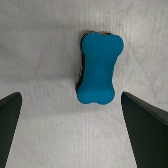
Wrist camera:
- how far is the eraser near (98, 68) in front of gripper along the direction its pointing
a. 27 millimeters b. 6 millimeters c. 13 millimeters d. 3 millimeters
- a.
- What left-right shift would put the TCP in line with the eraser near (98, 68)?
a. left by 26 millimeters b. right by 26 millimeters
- b.
